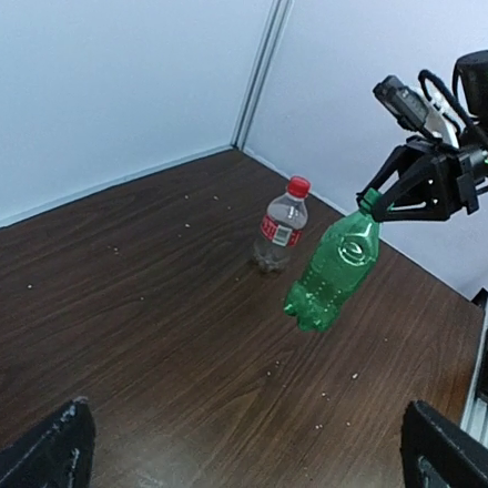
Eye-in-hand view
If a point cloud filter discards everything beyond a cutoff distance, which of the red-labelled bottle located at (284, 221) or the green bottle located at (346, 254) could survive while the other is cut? the green bottle
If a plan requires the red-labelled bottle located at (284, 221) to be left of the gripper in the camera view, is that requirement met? no
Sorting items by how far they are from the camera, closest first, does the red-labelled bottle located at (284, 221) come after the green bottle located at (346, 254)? yes
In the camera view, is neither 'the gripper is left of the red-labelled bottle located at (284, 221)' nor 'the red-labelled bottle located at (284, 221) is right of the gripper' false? yes
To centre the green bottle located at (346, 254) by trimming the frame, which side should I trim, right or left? left
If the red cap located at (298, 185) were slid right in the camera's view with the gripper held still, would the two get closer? no
